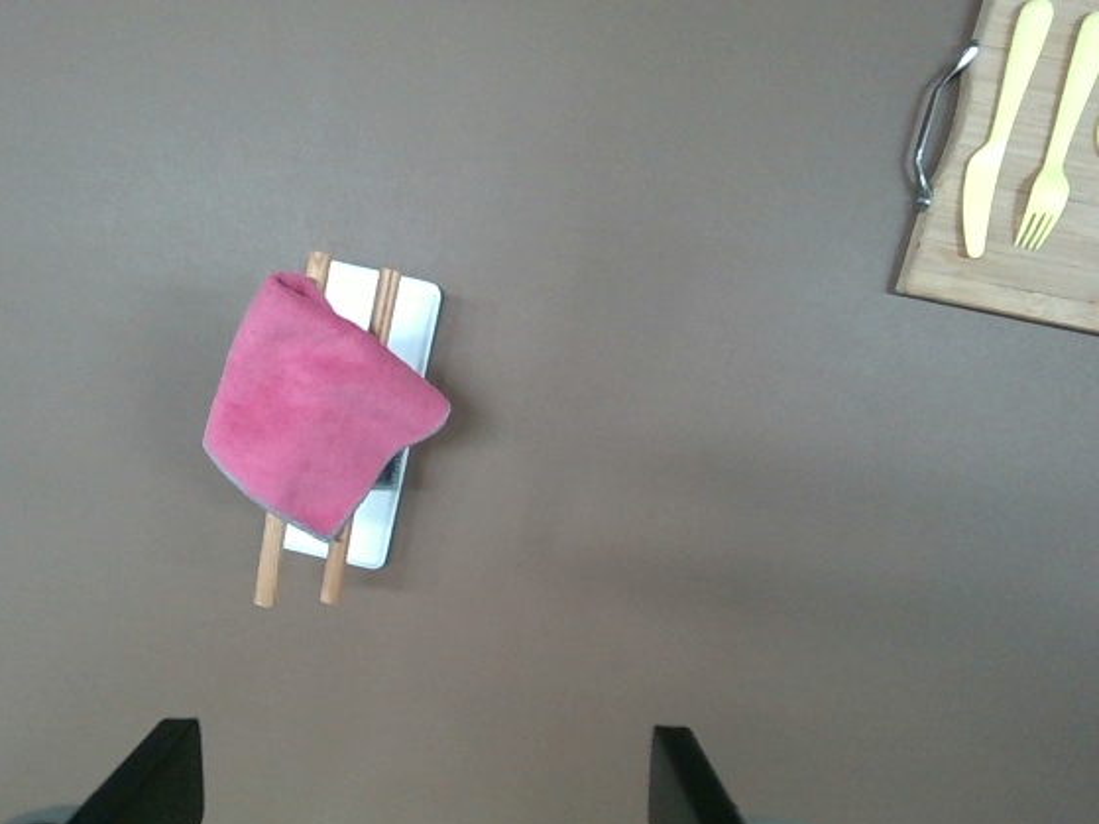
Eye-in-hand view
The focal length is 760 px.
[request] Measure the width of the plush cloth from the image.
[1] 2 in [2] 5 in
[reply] [2] 5 in
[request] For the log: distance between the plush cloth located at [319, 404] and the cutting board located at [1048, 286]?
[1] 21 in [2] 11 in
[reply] [1] 21 in
